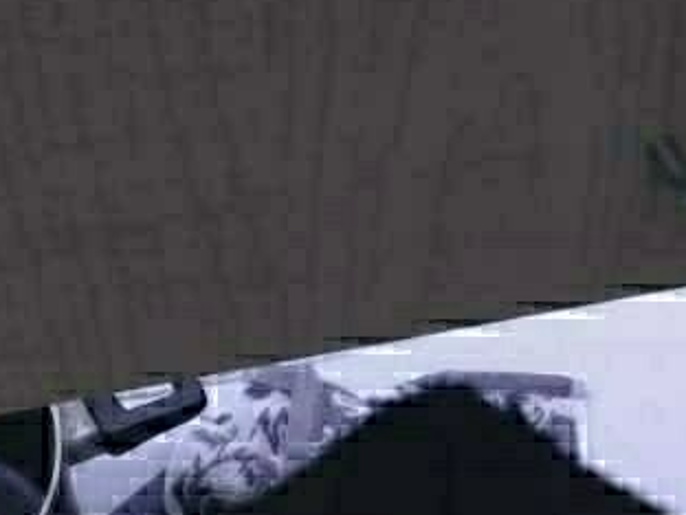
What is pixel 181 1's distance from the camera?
0.286 metres

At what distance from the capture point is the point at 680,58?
325 mm

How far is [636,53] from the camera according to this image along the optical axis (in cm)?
32.2

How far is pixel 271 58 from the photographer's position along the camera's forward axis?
11.81 inches

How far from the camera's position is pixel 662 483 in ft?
2.383

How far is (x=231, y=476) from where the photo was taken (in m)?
0.681

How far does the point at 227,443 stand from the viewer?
70.6 cm

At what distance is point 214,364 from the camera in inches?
14.01

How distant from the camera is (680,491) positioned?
0.723 metres

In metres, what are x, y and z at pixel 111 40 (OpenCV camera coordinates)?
(-0.045, -0.042, 0.289)

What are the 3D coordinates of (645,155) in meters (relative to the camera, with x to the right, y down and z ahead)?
(0.071, -0.024, 0.342)
